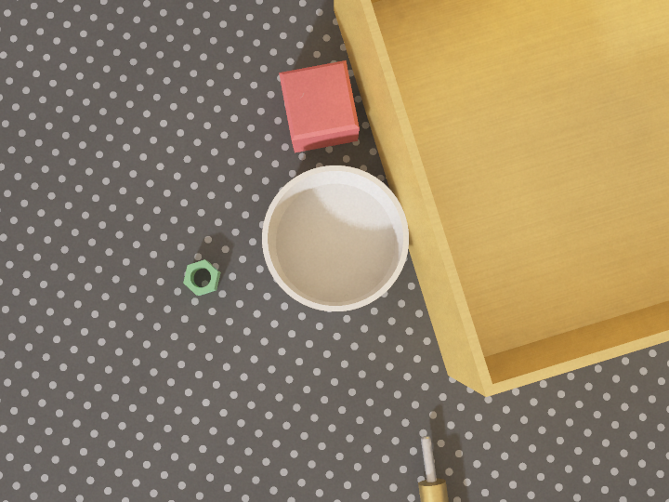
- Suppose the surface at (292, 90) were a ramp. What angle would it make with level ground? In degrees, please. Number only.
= 0
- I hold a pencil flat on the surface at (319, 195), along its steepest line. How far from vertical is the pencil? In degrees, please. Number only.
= 90
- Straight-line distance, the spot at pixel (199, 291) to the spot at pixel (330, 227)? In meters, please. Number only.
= 0.06
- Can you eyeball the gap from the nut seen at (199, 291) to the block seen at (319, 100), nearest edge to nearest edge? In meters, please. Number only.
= 0.06
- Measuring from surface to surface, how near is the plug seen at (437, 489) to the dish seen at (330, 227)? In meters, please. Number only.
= 0.06
